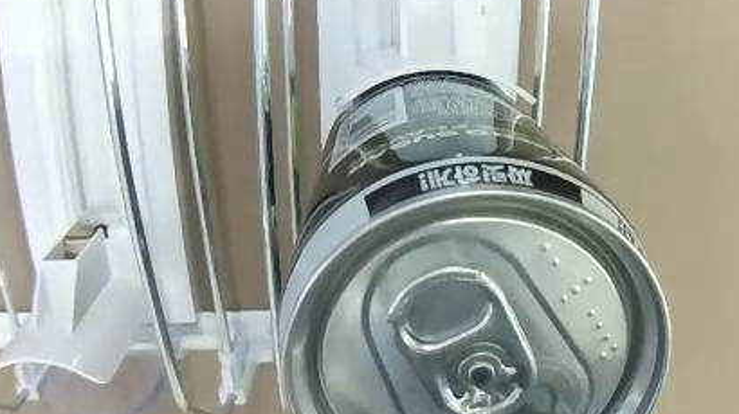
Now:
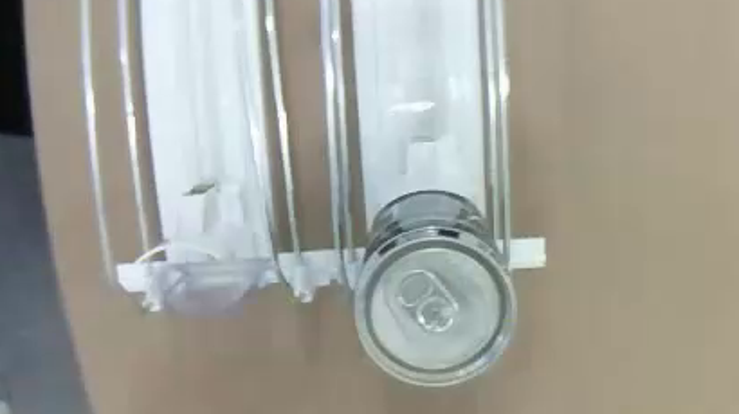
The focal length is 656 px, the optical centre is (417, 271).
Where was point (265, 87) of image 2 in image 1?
[172, 77]
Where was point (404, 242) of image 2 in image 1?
moved
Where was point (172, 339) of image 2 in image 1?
[65, 406]
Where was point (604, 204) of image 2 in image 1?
[664, 266]
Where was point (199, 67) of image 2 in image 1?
[72, 45]
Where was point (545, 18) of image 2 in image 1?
out of view
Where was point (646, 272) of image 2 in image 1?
[700, 350]
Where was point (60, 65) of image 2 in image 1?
out of view
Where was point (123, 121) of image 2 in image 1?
out of view
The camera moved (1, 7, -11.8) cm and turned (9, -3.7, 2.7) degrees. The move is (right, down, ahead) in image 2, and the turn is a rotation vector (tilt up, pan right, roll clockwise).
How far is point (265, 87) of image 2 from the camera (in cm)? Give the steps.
Same point in image 1: (172, 77)
Lens distortion: too large to triangulate
Depth by eye: about 33.2 cm
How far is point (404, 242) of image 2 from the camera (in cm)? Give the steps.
Same point in image 1: it moved, so can't triangulate
Depth by eye: about 21.6 cm
